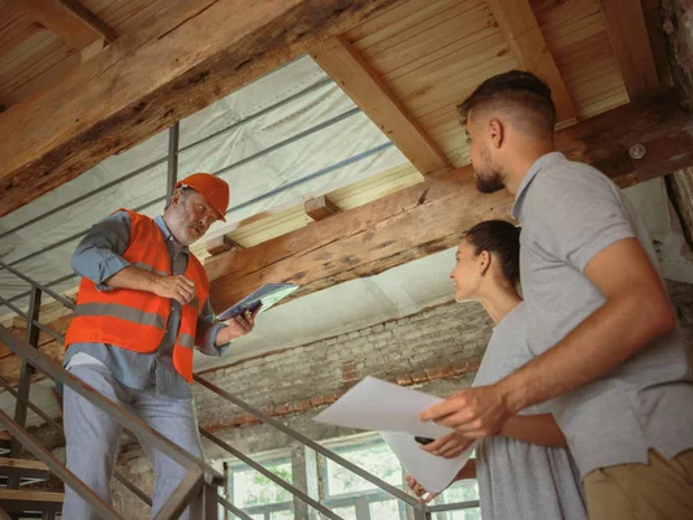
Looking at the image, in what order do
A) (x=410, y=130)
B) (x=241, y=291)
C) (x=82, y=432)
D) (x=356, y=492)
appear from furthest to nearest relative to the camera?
(x=356, y=492) > (x=241, y=291) > (x=410, y=130) > (x=82, y=432)

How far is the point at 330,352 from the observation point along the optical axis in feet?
21.7

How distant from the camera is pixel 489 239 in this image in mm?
1955

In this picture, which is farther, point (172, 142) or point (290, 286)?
point (172, 142)

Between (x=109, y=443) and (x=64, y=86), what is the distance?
168 cm

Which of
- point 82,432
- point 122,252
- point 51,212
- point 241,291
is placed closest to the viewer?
point 82,432

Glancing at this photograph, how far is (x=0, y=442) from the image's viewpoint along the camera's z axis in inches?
132

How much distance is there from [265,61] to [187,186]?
1006 mm

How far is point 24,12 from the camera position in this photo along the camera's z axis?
268 cm

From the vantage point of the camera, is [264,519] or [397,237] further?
[264,519]

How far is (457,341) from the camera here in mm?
5953

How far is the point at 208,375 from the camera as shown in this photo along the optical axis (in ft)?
23.9

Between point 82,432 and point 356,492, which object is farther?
point 356,492

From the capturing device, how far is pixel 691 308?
505 centimetres

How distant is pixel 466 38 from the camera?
2.70 m

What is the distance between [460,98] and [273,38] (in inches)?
51.5

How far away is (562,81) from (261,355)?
198 inches

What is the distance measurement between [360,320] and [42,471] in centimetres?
381

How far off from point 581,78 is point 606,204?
2165 mm

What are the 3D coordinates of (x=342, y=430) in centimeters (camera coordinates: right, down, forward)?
(-4, 179, 606)

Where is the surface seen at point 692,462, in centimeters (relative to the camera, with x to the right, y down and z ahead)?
(59, 35, 101)

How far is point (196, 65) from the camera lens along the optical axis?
88.0 inches

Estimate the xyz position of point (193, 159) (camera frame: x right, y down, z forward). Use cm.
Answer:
(-124, -81, 463)
